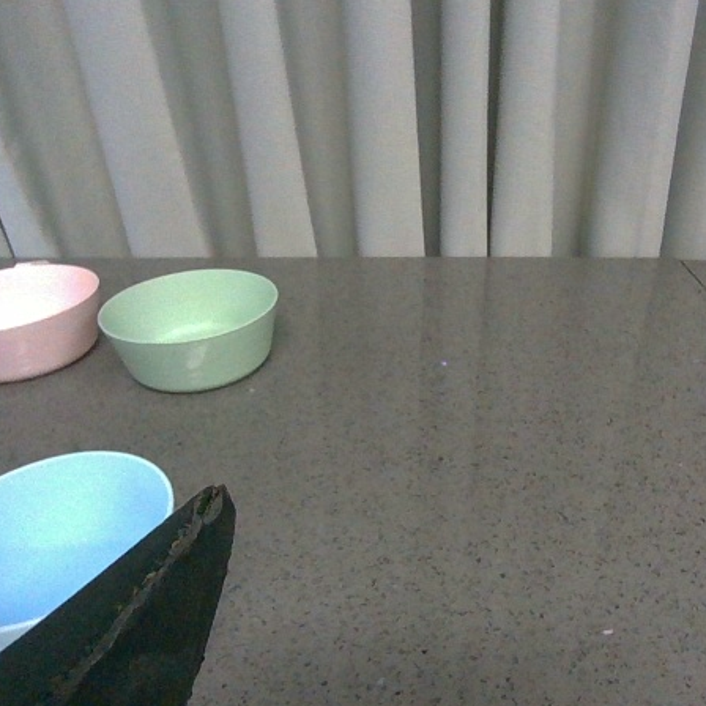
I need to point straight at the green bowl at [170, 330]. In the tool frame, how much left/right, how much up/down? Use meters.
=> left: 0.198 m; down: 0.152 m
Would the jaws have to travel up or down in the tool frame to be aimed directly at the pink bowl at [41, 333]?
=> down
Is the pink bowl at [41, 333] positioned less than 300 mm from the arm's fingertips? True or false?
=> false
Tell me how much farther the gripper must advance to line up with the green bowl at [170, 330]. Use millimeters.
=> 347 mm
